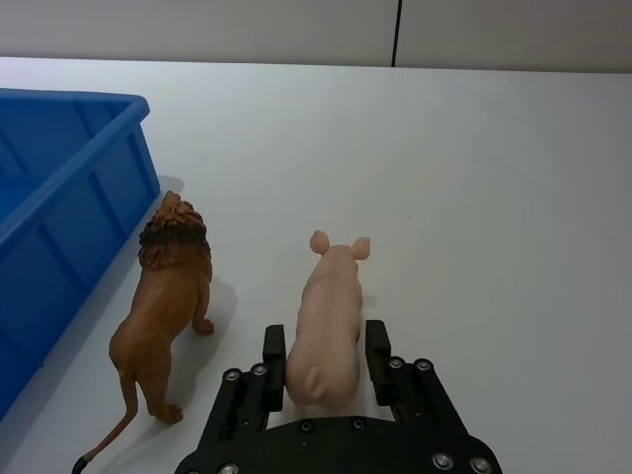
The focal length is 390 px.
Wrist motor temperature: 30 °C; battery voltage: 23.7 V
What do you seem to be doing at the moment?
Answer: Grasping a toy pig.
Measure how much further back the brown lion at (167, 306) is relative to the point at (418, 449). In centimetres, please. Just the number.
Answer: 6.9
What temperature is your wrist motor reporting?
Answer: My wrist motor is reporting 30 °C.
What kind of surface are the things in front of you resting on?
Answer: They are resting on a smooth white tabletop.
Give the depth of the blue box at (58, 197) relative to the camera. In centimetres, please. Just the number.
Answer: 19.3
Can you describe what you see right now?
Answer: I see a pink toy pig between my black gripper fingers, with a brown toy lion standing to its left. Part of a blue plastic bin is at the left edge, and everything is on a plain white surface with a pale wall behind it.
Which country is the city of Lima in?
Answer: Lima is in Peru.
